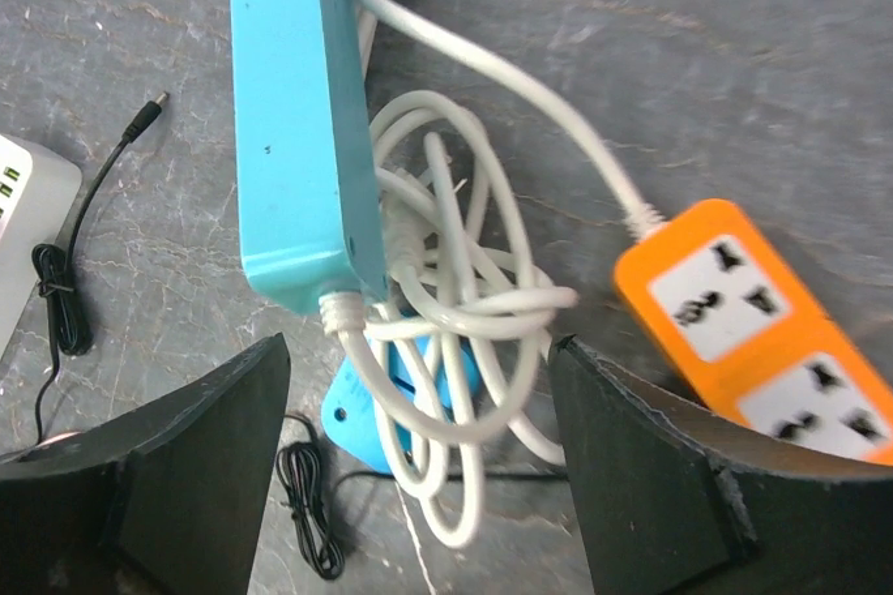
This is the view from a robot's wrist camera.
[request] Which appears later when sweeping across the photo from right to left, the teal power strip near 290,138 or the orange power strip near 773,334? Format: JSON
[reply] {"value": "the teal power strip"}
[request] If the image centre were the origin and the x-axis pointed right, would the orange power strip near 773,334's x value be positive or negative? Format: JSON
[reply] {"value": "positive"}
